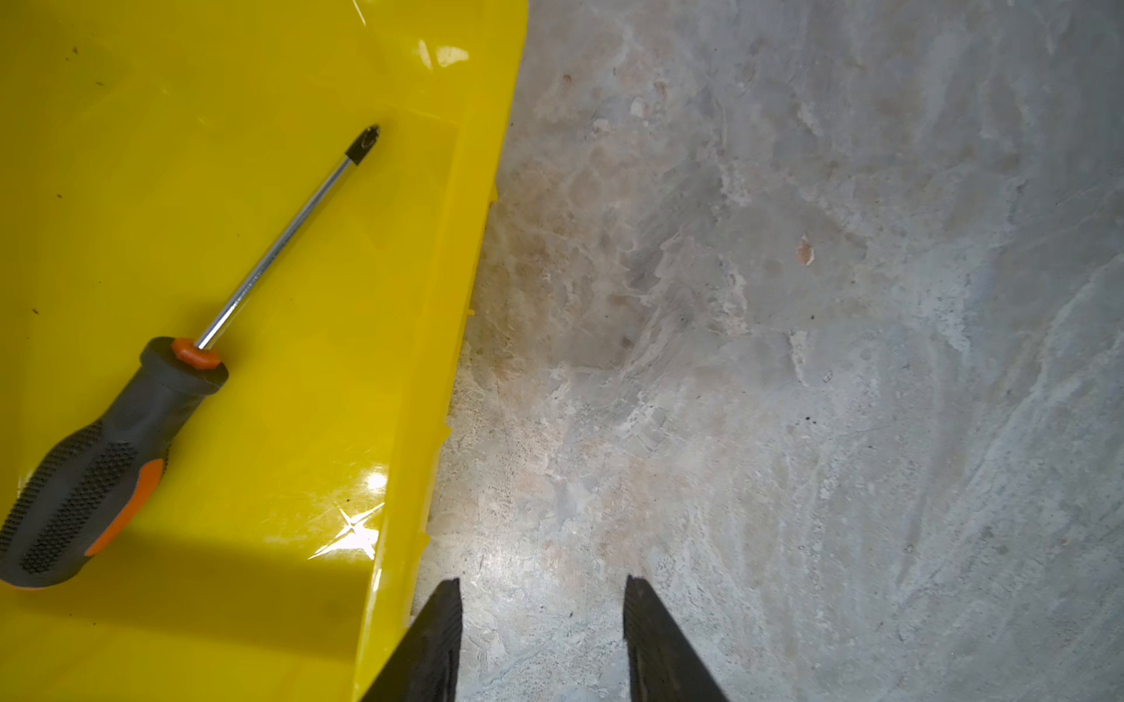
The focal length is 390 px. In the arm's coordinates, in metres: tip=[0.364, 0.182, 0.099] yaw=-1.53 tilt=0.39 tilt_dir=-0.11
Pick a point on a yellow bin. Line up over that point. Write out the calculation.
Yellow bin: pixel (181, 115)
Spot straight below the gripper: (542, 467)
Gap right in the image ≈ -0.135 m
Gap up in the image ≈ 0.132 m
Image right, in the arm's axes = (cos(yaw), sin(yaw)) = (cos(-1.53), sin(-1.53)) = (0.041, -0.999)
Image up, in the arm's axes = (-sin(yaw), cos(yaw)) = (0.999, 0.041)
Move = gap right × image right + gap up × image up = -0.135 × (0.041, -0.999) + 0.132 × (0.999, 0.041) = (0.126, 0.140) m
Target = tip + move = (0.364, 0.182) + (0.126, 0.140) = (0.490, 0.322) m
Length of the move = √(0.126² + 0.140²) = 0.188 m
Lined up already (within 0.02 m)? 0.188 ≥ 0.02, so no
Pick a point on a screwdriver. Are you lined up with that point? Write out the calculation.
Screwdriver: pixel (99, 474)
Spot straight below the gripper: (542, 467)
Gap right in the image ≈ -0.161 m
Gap up in the image ≈ 0.009 m
Image right, in the arm's axes = (cos(yaw), sin(yaw)) = (cos(-1.53), sin(-1.53)) = (0.041, -0.999)
Image up, in the arm's axes = (-sin(yaw), cos(yaw)) = (0.999, 0.041)
Move = gap right × image right + gap up × image up = -0.161 × (0.041, -0.999) + 0.009 × (0.999, 0.041) = (0.002, 0.161) m
Target = tip + move = (0.364, 0.182) + (0.002, 0.161) = (0.366, 0.343) m
Length of the move = √(0.002² + 0.161²) = 0.161 m
Lined up (within 0.02 m)? 0.161 ≥ 0.02, so no
